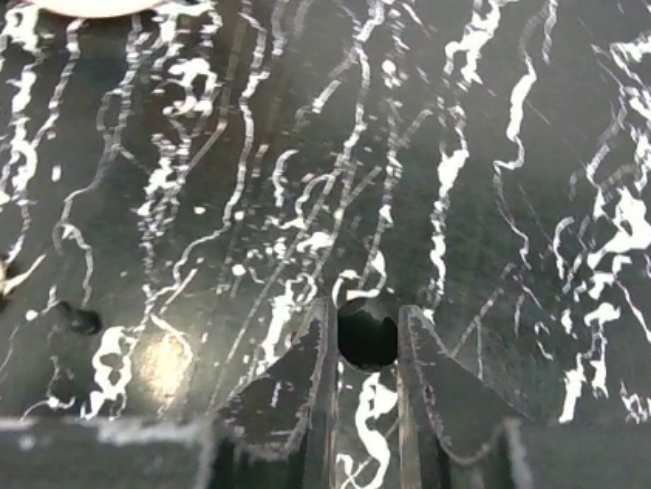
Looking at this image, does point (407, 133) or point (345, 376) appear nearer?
point (345, 376)

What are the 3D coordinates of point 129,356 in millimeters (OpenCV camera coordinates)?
(-123, 71, 394)

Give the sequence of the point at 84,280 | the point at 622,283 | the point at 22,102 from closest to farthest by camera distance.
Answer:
the point at 622,283, the point at 84,280, the point at 22,102

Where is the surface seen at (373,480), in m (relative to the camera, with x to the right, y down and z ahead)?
(0.029, 0.143, 0.367)

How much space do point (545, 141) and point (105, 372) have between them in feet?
1.061

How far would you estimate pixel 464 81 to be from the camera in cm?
41.2

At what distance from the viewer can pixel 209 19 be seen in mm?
436

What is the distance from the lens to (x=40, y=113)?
17.01 inches

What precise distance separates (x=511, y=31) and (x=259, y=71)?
180 millimetres

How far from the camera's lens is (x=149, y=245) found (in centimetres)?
40.8

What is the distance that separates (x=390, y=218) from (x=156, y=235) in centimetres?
15.4

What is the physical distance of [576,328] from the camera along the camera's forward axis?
0.374 m

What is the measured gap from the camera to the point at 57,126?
429 mm

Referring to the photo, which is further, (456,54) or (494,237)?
(456,54)

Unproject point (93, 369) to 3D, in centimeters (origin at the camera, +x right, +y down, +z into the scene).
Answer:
(-14.5, 7.8, 39.5)

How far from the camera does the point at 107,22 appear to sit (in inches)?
17.41

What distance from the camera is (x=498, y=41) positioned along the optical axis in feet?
1.364

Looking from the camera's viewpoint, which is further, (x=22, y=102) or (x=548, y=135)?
(x=22, y=102)

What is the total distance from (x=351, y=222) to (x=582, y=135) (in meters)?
0.168

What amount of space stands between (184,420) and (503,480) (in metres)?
0.373

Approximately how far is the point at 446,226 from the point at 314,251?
3.44 inches

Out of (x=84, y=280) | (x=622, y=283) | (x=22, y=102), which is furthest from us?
(x=22, y=102)

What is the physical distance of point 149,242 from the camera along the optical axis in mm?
408
